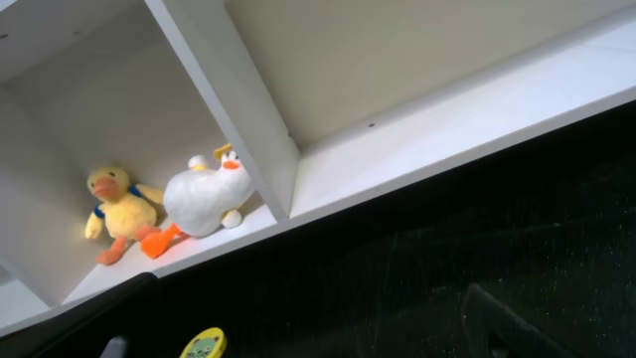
how far r the fingers from the white plush duck near x=206, y=194
Tell me briefly.
Around 273 millimeters to the white plush duck near x=206, y=194.

How deep is the yellow plush duck near x=126, y=213 relative to the fingertips, in the gripper's pointing direction? Answer in a sentence.
It's 291 millimeters.

Is the tool tip left of the yellow plush duck near x=126, y=213? Return a boolean.
False

